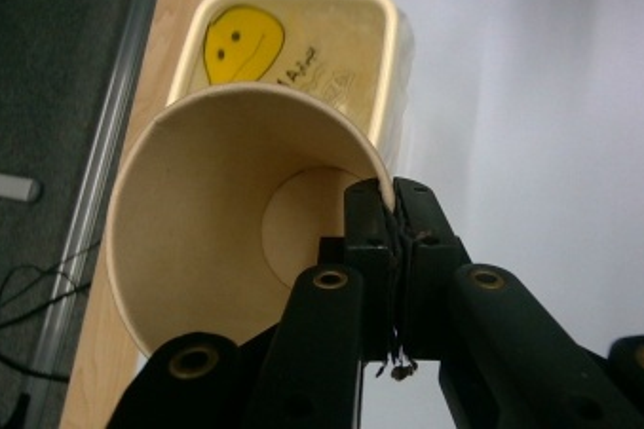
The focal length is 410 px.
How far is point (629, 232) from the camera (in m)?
0.35
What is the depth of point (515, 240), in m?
0.37
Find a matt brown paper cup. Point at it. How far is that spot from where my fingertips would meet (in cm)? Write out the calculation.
Where the fingertips would meet: at (381, 228), depth ~ 11.4 cm
Matt brown paper cup: at (246, 160), depth ~ 16.0 cm
Ahead = object depth - fingertip depth = 16.0 - 11.4 = 4.6 cm
Right of the fingertips ~ -4.8 cm
Down from the fingertips ~ -2.3 cm
Distance = sqrt(ahead**2 + right**2 + down**2) = sqrt(4.6**2 + (-4.8)**2 + (-2.3)**2) = 7.0 cm
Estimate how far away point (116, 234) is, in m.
0.11
